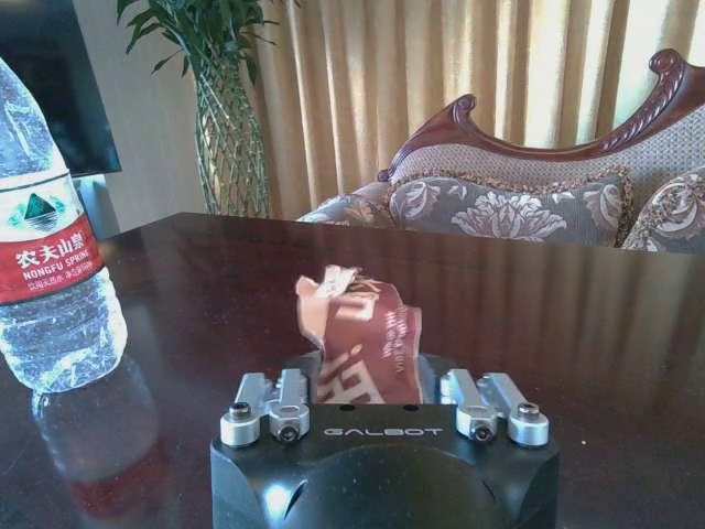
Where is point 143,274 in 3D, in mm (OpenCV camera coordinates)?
(-198, 7, 418)

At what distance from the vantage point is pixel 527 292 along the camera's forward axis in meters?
0.312

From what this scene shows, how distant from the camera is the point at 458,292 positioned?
32.2 cm

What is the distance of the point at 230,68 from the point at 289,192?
0.961 metres

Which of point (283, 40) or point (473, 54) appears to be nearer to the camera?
point (473, 54)

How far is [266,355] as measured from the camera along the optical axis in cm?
27.0

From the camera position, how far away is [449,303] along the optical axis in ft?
1.014

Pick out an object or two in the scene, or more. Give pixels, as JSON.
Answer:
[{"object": "reddish-brown wrapper", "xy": [359, 352]}]

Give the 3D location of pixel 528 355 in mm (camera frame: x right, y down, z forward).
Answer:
(103, 50, 245)

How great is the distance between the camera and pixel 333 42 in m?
2.197

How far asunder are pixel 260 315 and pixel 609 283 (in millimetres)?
256

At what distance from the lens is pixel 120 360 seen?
0.278 metres

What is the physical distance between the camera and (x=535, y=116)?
1873 mm

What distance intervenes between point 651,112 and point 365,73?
4.407 feet

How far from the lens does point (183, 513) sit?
17.2cm

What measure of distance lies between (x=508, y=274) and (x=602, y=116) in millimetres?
1799

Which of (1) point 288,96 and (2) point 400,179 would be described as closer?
(2) point 400,179

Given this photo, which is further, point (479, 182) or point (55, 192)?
point (479, 182)
